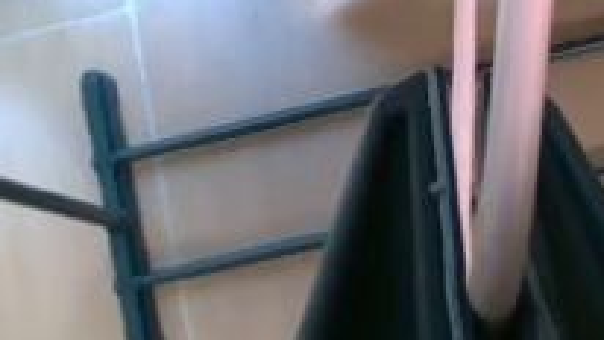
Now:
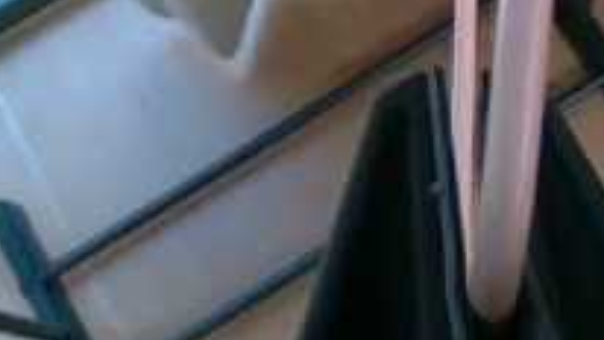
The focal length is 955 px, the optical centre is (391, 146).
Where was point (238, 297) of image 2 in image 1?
[286, 238]
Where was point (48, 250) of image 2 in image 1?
[128, 134]
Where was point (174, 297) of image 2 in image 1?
[228, 216]
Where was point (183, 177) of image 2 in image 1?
[271, 106]
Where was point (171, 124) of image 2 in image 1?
[276, 51]
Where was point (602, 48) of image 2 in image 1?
out of view
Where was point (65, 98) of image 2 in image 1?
out of view
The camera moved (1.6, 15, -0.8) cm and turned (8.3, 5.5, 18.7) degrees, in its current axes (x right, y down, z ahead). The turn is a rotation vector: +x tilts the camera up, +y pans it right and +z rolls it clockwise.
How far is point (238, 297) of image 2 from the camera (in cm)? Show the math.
Match in image 1: (286, 238)
Lens distortion: small
Corrected for the turn = (286, 238) rotated by (-8.3, -5.5, -18.7) degrees = (249, 426)
Disparity in y = 426 - 297 = 129 px
Pixels from centre = 426 - 146 = 280 px
Depth = (focal length * move down - pixels from centre * move ahead) / disparity = (955 * 15 - 280 * (-0.8)) / 129 = (14325 - (-224)) / 129 = 14549 / 129 = 112.8 cm
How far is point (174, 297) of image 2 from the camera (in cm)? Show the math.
Match in image 1: (228, 216)
Lens distortion: small
Corrected for the turn = (228, 216) rotated by (-8.3, -5.5, -18.7) degrees = (184, 425)
Disparity in y = 425 - 297 = 128 px
Pixels from centre = 425 - 146 = 279 px
Depth = (focal length * move down - pixels from centre * move ahead) / disparity = (955 * 15 - 279 * (-0.8)) / 128 = (14325 - (-223.2)) / 128 = 14548.2 / 128 = 113.7 cm
